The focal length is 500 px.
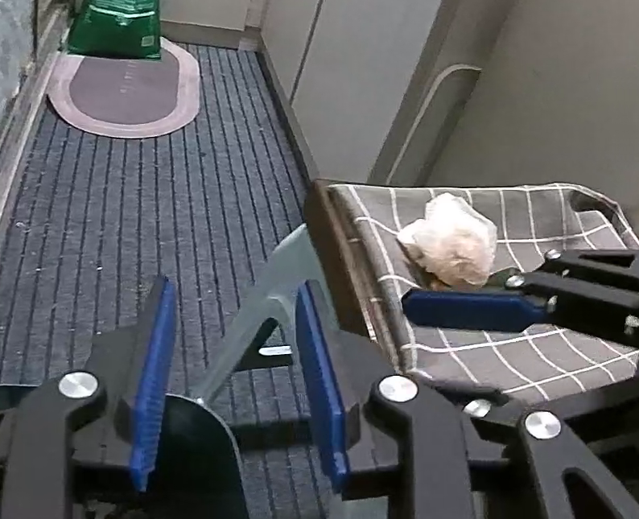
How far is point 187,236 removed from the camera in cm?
85.9

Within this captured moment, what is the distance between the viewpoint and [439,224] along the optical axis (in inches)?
11.09

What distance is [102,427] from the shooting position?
0.074 meters

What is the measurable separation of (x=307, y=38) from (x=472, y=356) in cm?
94.3

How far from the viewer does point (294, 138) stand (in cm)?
117.2

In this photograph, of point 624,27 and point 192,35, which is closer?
point 624,27

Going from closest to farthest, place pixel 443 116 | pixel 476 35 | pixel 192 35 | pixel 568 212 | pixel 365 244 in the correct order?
1. pixel 365 244
2. pixel 568 212
3. pixel 476 35
4. pixel 443 116
5. pixel 192 35

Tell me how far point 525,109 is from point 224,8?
110.3 cm

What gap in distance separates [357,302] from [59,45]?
1.193 meters

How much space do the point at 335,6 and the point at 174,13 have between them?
25.44 inches

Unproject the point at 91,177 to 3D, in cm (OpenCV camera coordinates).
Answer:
(-43.8, -15.0, 87.2)

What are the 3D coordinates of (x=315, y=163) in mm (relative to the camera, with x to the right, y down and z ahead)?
(-8, -196, 1007)

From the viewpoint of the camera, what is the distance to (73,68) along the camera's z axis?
3.521 feet

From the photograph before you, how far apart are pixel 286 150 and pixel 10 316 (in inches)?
28.55

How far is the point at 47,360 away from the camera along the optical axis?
0.610m

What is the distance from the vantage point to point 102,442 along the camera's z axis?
71 mm

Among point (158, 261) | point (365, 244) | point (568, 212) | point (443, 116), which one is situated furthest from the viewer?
point (158, 261)

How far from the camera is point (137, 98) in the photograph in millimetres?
1092

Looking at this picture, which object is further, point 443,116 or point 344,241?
point 443,116

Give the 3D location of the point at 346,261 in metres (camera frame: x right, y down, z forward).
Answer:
(0.015, 0.002, 0.271)

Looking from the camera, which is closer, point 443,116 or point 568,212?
point 568,212

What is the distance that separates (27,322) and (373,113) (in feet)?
2.056

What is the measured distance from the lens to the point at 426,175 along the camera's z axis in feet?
2.498
